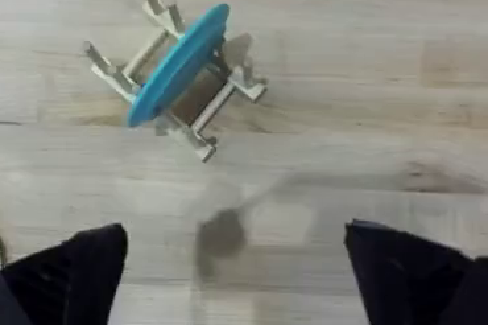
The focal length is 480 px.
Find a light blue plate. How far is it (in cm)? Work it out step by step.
Pixel: (187, 58)
Edge pixels: (132, 126), (229, 7)
Apparent size = sqrt((229 - 132)^2 + (126 - 7)^2) = 154 px
Real size: about 10.5 cm
Distance = focal length * real size / apparent size = 480 * 10.5 / 154 = 32.7 cm
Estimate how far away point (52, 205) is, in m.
0.423
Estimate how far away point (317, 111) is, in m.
0.417
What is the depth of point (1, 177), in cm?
42.6
